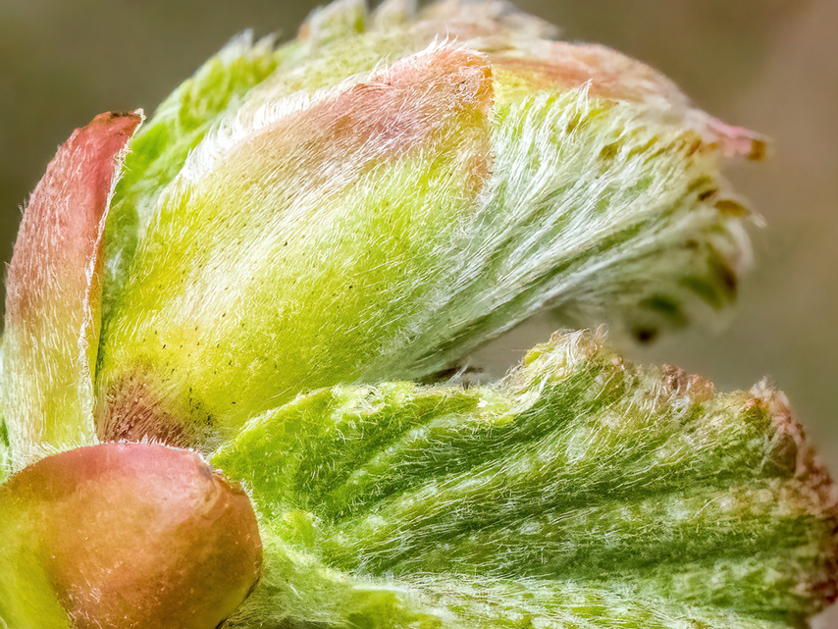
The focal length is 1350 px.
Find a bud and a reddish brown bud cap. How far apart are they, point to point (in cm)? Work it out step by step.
Bud: pixel (401, 212), depth ≈ 2.5 cm
Reddish brown bud cap: pixel (133, 549), depth ≈ 2.2 cm
Difference in the image plane ≈ 0.8 cm
Depth difference = 2.5 - 2.2 = 0.3 cm
Straight-line distance = √(difference in the image plane² + depth difference²) = √(0.8² + 0.3²) = 0.9 cm
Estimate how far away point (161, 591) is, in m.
0.022
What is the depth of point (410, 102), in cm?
2.5
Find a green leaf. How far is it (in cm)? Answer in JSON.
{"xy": [572, 543], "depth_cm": 2.5}
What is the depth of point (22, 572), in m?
0.023
